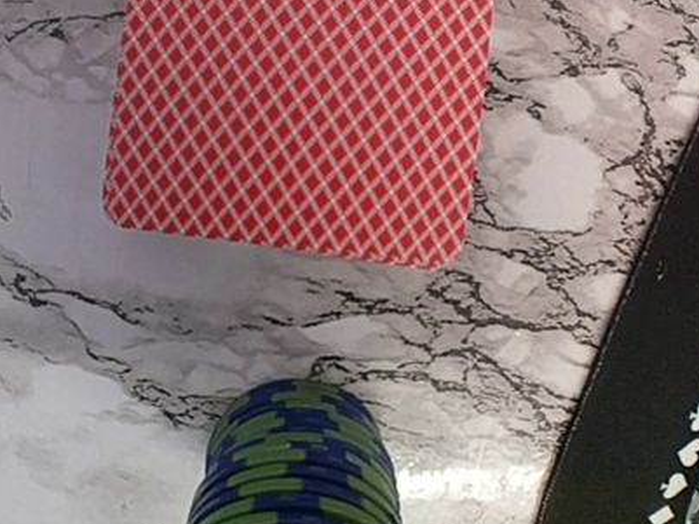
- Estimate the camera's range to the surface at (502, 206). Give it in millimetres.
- 122 mm
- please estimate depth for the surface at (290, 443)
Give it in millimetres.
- 101 mm
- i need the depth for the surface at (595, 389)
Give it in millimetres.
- 131 mm
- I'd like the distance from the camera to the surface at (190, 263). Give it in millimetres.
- 119 mm
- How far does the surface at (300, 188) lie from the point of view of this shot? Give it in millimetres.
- 100 mm
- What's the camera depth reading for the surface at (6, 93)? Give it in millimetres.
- 108 mm
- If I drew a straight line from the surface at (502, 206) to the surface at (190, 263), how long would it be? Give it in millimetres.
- 67 mm
